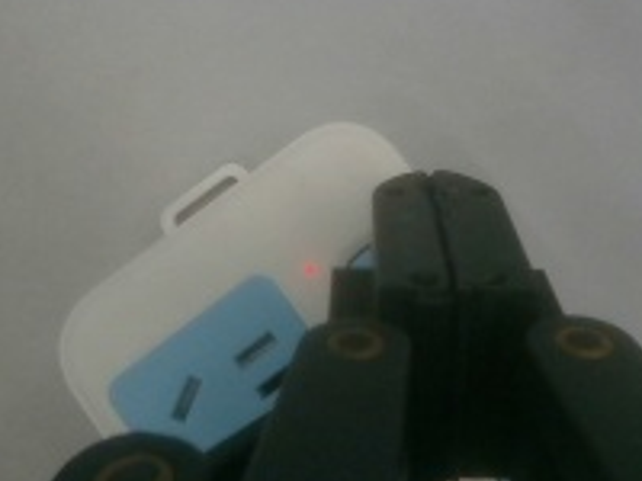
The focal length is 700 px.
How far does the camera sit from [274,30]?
153 mm

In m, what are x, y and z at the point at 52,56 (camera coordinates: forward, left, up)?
(0.155, 0.059, 0.041)

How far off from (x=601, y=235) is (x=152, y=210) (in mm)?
97

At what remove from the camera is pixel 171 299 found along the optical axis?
124 mm

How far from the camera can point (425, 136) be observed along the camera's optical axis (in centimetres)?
15.1

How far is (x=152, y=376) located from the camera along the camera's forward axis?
12.3 centimetres

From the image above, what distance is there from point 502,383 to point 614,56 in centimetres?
9.9

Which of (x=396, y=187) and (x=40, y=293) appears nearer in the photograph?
(x=396, y=187)

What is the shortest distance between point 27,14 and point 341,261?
0.306ft

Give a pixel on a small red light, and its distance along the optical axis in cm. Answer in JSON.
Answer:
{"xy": [309, 270], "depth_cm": 12.2}

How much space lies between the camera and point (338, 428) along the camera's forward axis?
0.205ft

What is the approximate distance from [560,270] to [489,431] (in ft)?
0.243

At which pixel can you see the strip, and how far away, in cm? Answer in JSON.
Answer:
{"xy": [219, 299], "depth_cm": 12.3}

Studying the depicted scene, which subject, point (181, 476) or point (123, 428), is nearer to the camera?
point (181, 476)

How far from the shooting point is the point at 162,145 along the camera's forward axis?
0.153 meters

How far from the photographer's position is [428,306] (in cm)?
8.1

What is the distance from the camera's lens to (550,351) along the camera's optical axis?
7.1cm

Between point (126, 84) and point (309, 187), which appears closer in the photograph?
point (309, 187)

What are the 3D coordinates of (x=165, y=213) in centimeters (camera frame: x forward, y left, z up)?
(15.1, 3.3, 0.6)
